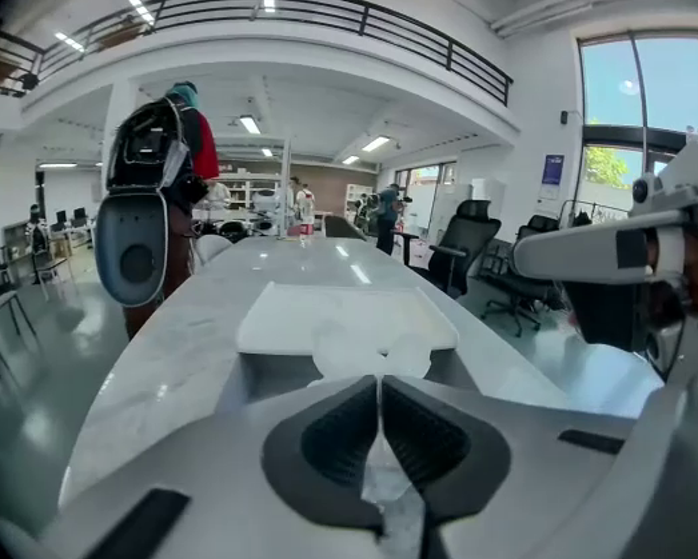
Please report the distance between the lens and the spot at 490,272. I need it in cm. Leave out the unit. 282
How far does the spot at 315,155 lie from the point of view of this shot? I need it in cm. Leave out the unit. 497
How far is the spot at 459,144 from where the picture was taken? I need it in cm. Leave out the unit. 321
Where along the depth axis is the spot at 517,396, counting from the camera? I need it in cm. Leave out the unit. 20
